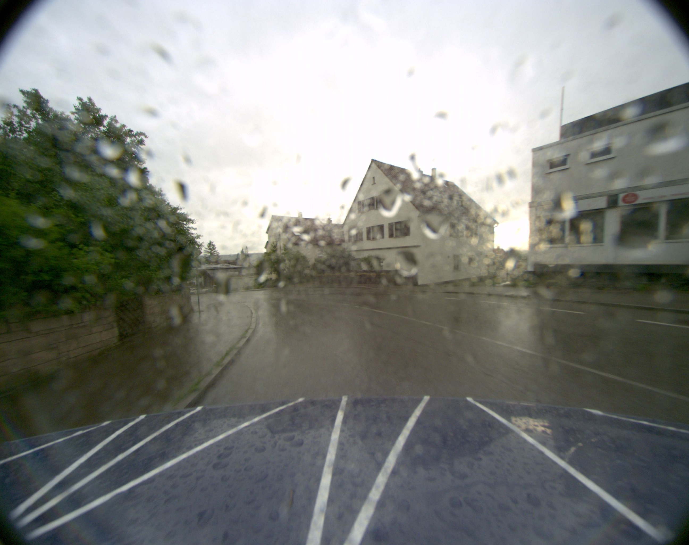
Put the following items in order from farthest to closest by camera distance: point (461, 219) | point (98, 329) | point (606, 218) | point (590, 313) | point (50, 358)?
point (461, 219)
point (606, 218)
point (590, 313)
point (98, 329)
point (50, 358)

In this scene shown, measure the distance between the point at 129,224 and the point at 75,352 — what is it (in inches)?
177

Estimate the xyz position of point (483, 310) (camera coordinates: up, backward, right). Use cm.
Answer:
(-116, -805, 460)

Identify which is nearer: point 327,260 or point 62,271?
point 62,271

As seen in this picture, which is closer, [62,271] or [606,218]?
[62,271]

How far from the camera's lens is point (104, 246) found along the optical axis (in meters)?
6.72

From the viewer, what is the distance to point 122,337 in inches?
221

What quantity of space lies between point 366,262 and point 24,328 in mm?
17933

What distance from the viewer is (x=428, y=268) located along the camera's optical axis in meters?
20.3

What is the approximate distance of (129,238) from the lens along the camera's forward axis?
22.1 ft

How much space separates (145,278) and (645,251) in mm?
18085

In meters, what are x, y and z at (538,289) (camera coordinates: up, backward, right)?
(-0.63, -10.77, 8.59)

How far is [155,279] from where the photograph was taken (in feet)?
22.6

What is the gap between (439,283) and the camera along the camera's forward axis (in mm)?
21306

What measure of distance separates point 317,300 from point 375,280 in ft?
22.3

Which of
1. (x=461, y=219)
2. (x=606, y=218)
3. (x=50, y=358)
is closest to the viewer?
(x=50, y=358)

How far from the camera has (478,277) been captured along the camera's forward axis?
25498 millimetres

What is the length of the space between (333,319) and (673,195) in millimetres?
13484

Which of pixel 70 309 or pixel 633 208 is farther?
pixel 633 208

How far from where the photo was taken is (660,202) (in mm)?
9287

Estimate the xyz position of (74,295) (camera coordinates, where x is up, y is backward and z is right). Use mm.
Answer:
(-364, -4403, -4948)

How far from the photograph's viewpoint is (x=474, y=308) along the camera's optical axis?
8.69 metres

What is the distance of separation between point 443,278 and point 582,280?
1035 centimetres
